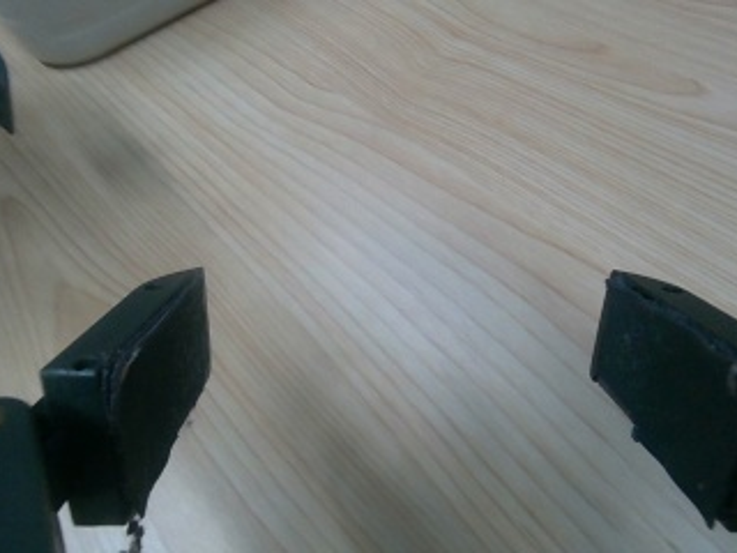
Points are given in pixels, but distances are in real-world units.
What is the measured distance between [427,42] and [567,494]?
19.1cm

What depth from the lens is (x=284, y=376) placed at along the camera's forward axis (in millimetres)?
140

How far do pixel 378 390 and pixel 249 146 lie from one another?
0.11 meters

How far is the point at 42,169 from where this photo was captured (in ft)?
0.66

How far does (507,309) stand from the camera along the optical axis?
0.479 ft

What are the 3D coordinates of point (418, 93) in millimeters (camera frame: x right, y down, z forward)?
(20, -75, 206)

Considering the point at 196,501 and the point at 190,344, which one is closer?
the point at 190,344

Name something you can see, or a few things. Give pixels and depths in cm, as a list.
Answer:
- bin (93, 31): 23.2 cm

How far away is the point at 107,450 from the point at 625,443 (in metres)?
0.12

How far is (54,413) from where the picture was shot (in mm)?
59

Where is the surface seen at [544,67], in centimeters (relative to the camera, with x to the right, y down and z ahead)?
(7.3, -8.6, 20.8)

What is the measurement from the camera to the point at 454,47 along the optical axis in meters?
0.22

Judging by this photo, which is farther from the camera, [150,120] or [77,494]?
[150,120]

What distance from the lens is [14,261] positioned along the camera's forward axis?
17.4 centimetres

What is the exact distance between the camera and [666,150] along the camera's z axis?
0.17 meters

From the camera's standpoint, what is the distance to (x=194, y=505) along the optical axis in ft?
0.40

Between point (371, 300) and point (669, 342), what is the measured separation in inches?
3.45
